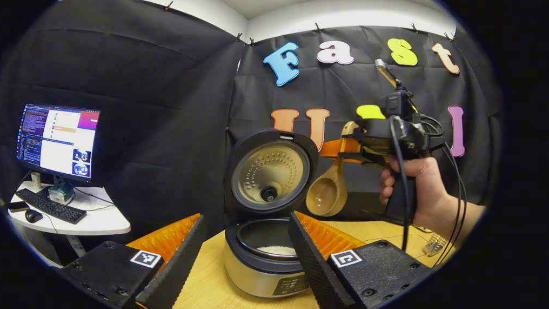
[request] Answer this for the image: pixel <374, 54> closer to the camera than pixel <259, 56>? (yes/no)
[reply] yes
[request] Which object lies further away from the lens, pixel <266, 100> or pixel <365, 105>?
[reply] pixel <266, 100>
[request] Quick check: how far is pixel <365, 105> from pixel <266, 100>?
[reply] 0.566 m
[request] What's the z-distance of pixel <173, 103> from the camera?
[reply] 0.746 m
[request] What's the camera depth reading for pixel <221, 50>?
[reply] 0.918 m
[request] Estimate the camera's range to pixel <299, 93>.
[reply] 0.893 m
